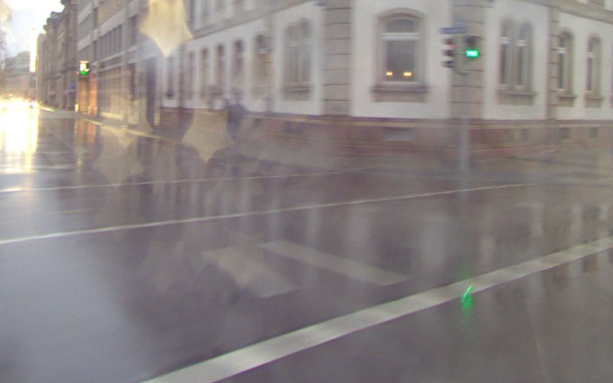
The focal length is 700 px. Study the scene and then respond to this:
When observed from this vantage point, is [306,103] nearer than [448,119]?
No

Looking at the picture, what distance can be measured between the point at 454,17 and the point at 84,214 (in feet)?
45.0

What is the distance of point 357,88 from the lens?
794 inches

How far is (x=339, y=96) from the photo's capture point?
20.2 meters

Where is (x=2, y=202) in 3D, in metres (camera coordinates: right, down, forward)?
(-4.13, 0.19, 9.12)

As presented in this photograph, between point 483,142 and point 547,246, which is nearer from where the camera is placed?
point 483,142

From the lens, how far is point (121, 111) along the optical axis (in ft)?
180

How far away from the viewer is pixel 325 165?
1811 cm

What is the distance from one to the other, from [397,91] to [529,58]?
488cm

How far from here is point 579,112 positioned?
25.3 m

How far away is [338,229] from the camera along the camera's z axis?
20586mm

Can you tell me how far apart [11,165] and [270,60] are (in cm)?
1233

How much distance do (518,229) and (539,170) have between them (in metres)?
4.68

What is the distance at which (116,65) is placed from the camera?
57.2 m

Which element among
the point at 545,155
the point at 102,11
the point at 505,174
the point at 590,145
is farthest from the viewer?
the point at 102,11

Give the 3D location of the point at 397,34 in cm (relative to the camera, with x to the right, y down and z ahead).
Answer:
(253, -423, 1999)

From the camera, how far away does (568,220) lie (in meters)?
25.4

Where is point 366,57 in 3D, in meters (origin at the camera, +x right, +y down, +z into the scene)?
(1.68, -3.64, 20.04)

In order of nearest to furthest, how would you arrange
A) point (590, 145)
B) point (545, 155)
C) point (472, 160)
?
point (472, 160), point (545, 155), point (590, 145)

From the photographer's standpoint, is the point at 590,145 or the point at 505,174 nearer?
the point at 505,174

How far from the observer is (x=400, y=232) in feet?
66.3

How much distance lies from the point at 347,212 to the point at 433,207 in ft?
7.52

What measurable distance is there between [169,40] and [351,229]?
22.7 meters
